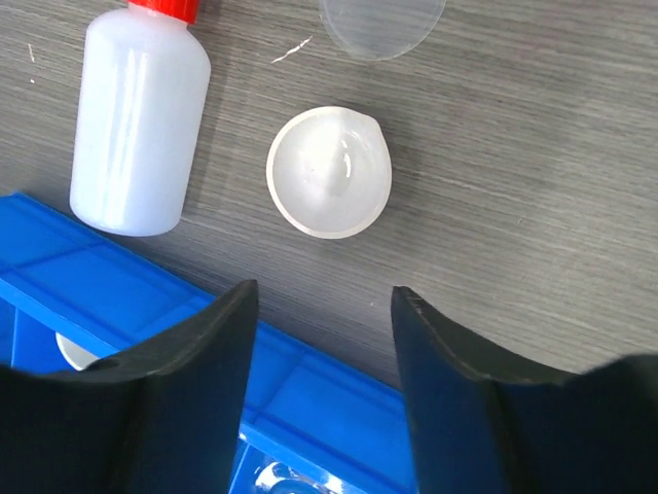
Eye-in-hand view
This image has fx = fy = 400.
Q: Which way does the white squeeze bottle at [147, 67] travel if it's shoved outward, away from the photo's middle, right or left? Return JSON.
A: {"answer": "left"}
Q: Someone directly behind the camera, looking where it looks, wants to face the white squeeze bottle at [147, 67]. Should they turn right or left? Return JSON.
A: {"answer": "left"}
